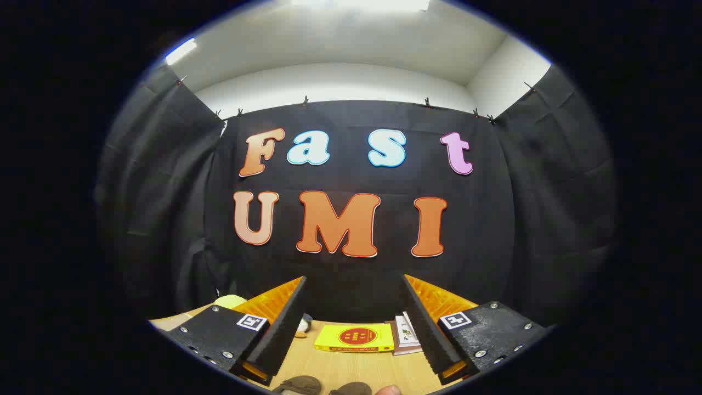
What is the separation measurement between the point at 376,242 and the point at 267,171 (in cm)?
76.9

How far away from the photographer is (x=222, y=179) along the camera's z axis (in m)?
0.991

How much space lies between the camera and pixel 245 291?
2.695 ft

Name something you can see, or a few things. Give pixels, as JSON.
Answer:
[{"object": "flat yellow box", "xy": [355, 338]}, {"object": "shoes", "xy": [305, 383]}]

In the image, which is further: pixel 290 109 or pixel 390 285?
pixel 290 109

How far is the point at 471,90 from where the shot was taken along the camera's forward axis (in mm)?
1103

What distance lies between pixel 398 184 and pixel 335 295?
71.8 centimetres

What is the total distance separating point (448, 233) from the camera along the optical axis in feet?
2.712

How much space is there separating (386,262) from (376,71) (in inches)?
68.39

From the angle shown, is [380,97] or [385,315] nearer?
[385,315]

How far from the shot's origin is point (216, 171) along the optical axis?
0.996m

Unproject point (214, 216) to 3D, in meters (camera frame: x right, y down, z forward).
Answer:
(-0.958, 0.089, 0.932)

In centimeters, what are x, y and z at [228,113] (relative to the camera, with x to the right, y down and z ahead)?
(-123.9, -101.4, 119.3)

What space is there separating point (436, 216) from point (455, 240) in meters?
0.182

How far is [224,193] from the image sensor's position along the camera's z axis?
0.973 meters

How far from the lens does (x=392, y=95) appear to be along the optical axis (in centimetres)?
110.7

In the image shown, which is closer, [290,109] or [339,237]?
[339,237]

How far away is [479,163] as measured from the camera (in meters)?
0.888
